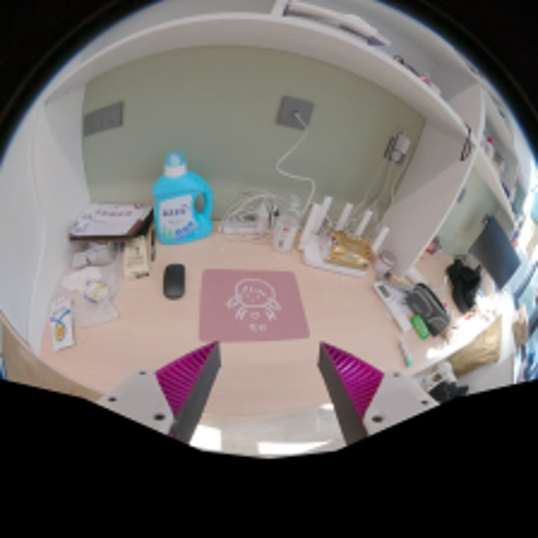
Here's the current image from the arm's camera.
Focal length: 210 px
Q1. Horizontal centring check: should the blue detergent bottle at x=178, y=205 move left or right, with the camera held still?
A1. Right

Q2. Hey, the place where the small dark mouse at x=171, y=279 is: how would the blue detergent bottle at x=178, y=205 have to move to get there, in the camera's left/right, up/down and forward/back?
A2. Left by 0.002 metres, down by 0.198 metres and back by 0.024 metres

